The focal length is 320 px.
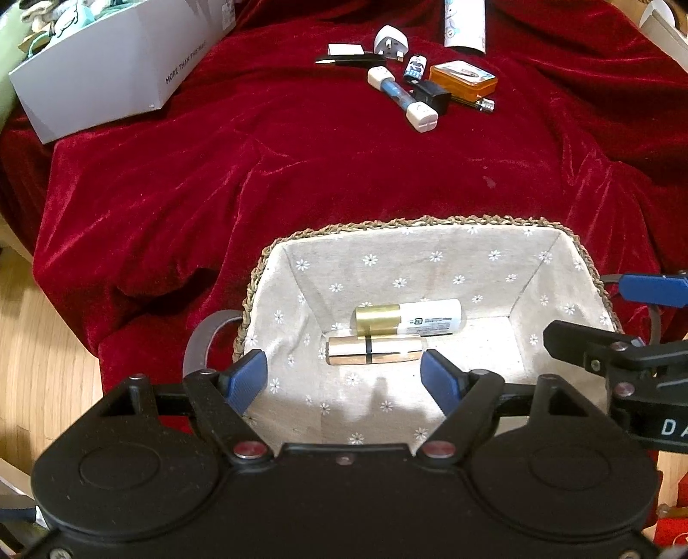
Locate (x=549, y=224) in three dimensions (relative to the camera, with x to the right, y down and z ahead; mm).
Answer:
(152, -42, 203)

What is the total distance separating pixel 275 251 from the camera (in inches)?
7.68

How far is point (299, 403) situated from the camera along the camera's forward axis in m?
0.193

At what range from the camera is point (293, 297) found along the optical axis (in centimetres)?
21.1

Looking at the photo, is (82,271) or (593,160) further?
(593,160)

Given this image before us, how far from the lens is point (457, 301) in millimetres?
239

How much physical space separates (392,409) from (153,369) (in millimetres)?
186

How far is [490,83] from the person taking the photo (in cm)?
28.1

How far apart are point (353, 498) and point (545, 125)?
15.42 inches

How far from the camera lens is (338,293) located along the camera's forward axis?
0.232m

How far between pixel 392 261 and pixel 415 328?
0.186 feet

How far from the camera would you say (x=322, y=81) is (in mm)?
286

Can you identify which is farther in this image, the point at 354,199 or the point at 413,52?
the point at 413,52

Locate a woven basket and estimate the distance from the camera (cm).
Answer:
(408, 223), 20.6 cm

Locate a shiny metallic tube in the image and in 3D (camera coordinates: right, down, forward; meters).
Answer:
(374,349), at (0.020, 0.050, 0.231)

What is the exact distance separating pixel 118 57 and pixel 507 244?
364 mm

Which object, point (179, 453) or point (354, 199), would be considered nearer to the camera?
point (179, 453)

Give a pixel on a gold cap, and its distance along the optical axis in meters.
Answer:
(378, 320), 0.236 meters

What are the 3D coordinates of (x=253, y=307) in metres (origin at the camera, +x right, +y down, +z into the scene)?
(-0.052, 0.015, 0.176)

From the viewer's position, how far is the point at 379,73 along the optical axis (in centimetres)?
27.5
